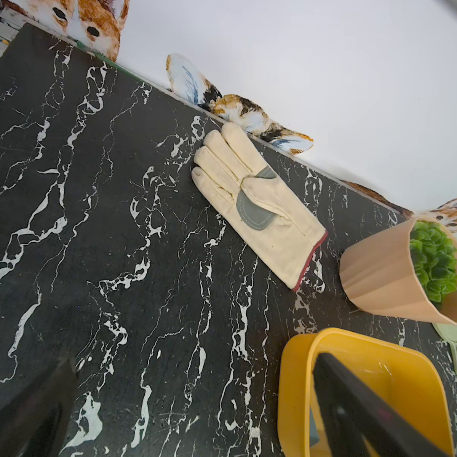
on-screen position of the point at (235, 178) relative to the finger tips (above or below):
above
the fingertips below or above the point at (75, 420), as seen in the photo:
above
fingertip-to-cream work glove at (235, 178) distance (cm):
32.5
